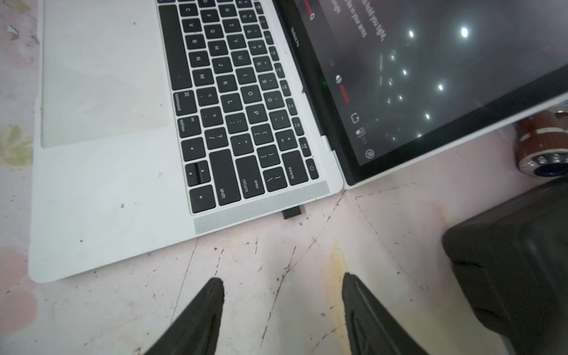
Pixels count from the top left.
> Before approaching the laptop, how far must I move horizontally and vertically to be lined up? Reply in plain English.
To face the laptop head-on, the hand should translate 57mm left and 56mm up.
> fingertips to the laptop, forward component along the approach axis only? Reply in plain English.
The approach depth from the fingertips to the laptop is about 109mm.
